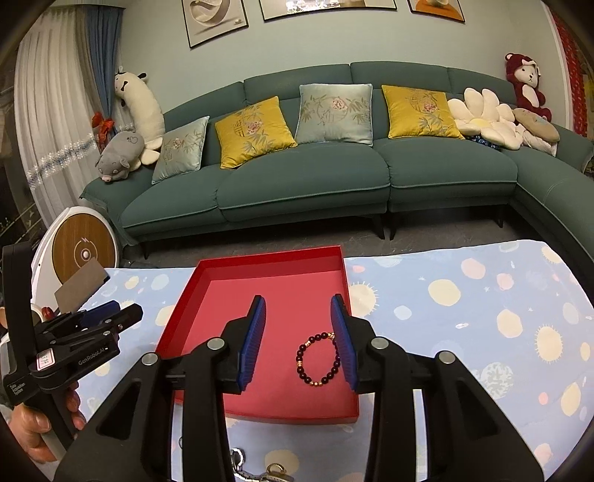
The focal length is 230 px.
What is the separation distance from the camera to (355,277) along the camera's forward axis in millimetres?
338

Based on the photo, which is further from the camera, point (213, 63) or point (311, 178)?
point (213, 63)

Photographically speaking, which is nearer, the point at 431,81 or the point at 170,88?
the point at 431,81

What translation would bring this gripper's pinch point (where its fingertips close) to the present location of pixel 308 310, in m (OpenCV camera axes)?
(0.015, 0.061, 0.177)

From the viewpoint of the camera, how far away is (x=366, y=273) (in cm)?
34.2

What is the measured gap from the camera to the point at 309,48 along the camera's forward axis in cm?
112.5

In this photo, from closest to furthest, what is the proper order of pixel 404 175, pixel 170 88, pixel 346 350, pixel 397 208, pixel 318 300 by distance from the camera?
pixel 346 350, pixel 318 300, pixel 404 175, pixel 397 208, pixel 170 88

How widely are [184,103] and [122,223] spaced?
1.00m

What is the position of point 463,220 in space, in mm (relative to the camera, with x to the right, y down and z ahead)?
(896, -111, 991)

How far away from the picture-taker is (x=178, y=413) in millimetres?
191

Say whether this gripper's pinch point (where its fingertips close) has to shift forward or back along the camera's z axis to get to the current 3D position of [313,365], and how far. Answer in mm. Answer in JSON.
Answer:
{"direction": "forward", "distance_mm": 108}

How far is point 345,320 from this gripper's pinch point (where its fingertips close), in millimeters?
39

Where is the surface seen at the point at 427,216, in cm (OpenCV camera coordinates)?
(69.8, -12.8, 107.6)

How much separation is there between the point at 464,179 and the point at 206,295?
94.8cm

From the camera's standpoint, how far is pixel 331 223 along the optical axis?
120.3 centimetres

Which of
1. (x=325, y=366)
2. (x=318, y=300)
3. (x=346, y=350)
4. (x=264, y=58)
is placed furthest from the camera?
(x=264, y=58)

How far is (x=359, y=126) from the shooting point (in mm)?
1027

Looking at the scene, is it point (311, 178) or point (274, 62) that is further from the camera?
point (274, 62)

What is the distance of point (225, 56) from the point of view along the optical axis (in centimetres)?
118.6

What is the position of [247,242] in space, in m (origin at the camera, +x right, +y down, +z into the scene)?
(-0.269, 0.009, 1.221)

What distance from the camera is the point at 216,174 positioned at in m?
1.06

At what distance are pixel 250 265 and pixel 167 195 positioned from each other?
2.967 ft

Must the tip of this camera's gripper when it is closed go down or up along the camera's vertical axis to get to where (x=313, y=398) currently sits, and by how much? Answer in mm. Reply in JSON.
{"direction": "down", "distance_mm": 133}

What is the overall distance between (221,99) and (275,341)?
1.56 m

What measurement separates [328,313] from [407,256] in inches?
6.72

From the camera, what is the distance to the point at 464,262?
0.31 meters

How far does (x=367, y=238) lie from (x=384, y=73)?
1.05m
